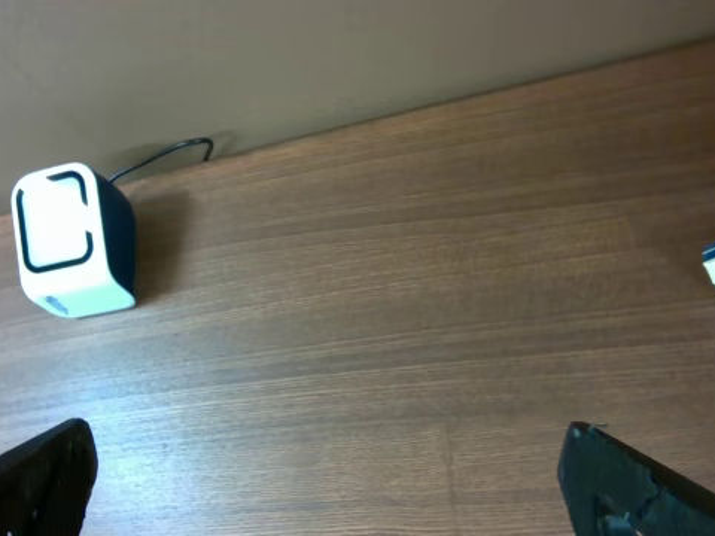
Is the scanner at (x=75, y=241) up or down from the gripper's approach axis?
Move the gripper down.
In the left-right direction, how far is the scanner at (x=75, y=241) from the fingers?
Roughly 222 millimeters left.
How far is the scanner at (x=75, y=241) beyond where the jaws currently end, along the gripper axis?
316 millimeters forward.
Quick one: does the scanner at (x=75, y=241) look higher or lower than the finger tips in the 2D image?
In the 2D image, the scanner at (x=75, y=241) appears higher than the finger tips.
